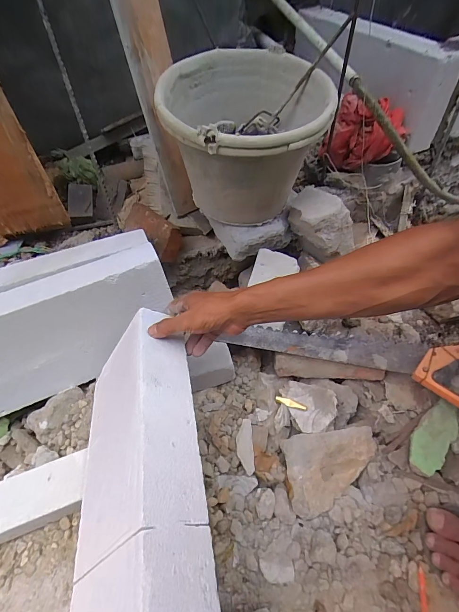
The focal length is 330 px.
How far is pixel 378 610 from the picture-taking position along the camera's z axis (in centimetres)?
42.6

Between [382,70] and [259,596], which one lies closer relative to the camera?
[259,596]

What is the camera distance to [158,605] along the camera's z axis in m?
0.265

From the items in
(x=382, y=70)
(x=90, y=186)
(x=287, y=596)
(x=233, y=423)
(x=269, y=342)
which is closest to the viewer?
(x=287, y=596)

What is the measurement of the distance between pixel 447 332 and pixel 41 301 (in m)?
0.809

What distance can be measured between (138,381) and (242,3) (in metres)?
0.965

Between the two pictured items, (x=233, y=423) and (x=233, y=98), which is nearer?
(x=233, y=423)

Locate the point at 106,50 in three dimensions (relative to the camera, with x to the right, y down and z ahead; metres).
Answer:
(-0.296, -0.615, 0.786)

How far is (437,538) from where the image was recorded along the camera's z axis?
1.479ft

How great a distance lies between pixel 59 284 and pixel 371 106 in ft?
2.376

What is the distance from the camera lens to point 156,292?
0.577 meters

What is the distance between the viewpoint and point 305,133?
48.5 centimetres

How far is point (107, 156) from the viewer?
900mm

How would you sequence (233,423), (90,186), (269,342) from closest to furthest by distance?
(233,423) → (269,342) → (90,186)

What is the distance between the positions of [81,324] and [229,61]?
54.7 centimetres

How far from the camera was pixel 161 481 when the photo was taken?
334mm

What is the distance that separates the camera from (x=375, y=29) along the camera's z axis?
0.664 m

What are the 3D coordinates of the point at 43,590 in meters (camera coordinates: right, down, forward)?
(-0.261, 0.401, 0.459)

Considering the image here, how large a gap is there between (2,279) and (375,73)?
0.848 m

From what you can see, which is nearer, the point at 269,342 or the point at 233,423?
the point at 233,423

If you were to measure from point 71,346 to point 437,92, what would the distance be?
0.905 metres

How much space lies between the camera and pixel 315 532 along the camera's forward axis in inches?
19.21

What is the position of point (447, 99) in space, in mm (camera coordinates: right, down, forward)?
(486, -458, 726)
